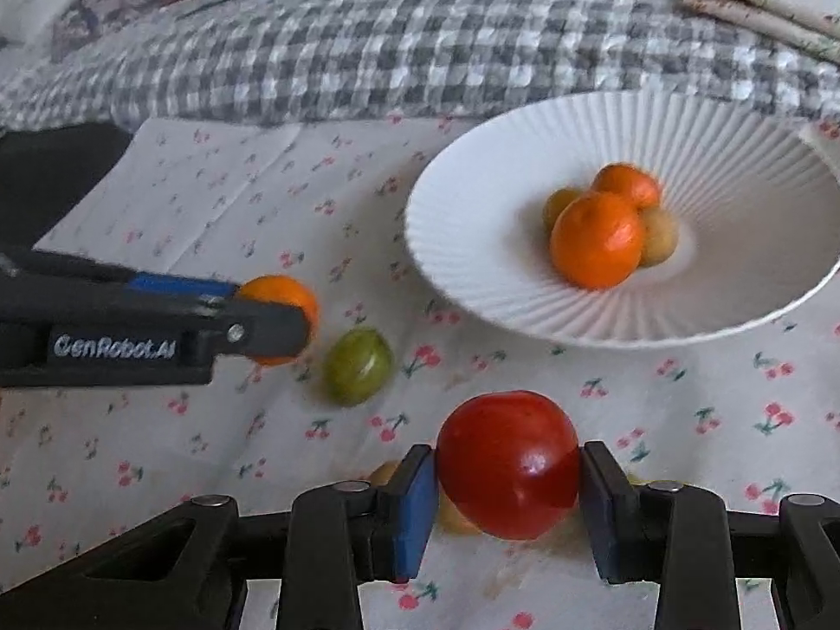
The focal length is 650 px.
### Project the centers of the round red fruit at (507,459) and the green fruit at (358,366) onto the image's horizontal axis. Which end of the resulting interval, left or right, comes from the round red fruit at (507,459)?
right

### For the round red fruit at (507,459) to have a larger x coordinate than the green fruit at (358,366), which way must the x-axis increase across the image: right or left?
right

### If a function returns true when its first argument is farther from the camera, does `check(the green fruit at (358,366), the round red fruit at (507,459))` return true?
yes

